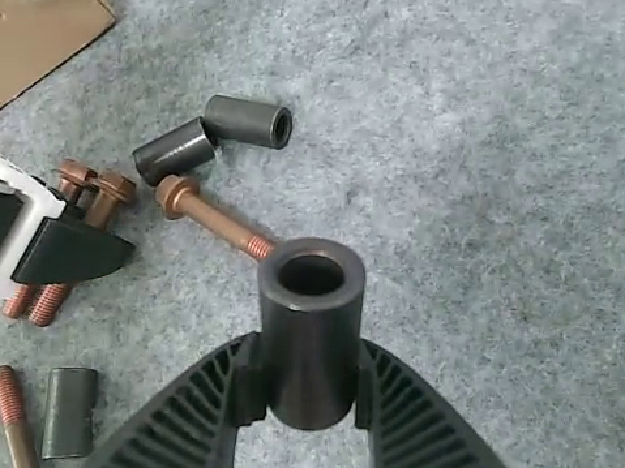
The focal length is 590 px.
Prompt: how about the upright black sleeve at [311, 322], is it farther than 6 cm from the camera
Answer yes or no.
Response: yes

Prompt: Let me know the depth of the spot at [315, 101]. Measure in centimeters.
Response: approx. 25.9 cm

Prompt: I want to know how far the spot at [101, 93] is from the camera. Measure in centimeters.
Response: approx. 30.1 cm

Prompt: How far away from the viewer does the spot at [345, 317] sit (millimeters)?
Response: approx. 106 mm

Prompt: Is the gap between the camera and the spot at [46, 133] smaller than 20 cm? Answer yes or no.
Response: no

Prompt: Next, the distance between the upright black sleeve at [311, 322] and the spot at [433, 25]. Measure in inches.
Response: approx. 7.4 in

